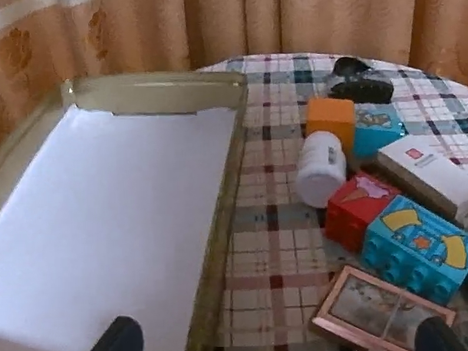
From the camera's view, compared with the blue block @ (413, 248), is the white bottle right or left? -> left
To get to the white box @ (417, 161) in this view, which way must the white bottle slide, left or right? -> right
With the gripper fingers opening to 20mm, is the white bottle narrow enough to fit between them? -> No
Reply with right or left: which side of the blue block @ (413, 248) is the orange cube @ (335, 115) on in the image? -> left
